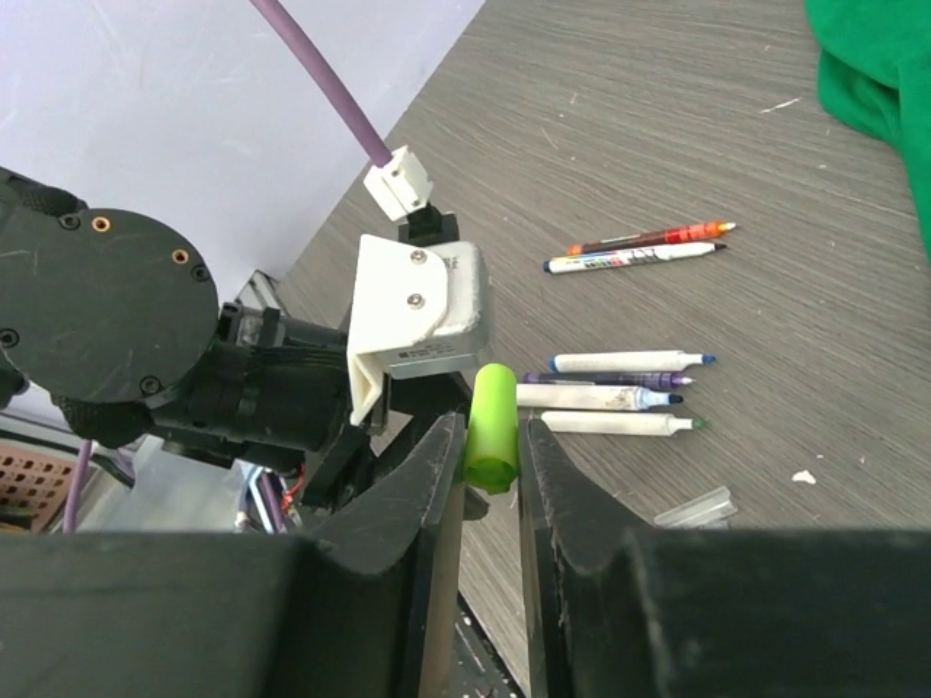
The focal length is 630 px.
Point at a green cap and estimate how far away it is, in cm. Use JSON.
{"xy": [489, 461], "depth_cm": 13.1}
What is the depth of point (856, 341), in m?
0.32
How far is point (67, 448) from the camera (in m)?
0.77
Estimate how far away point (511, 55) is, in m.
0.62
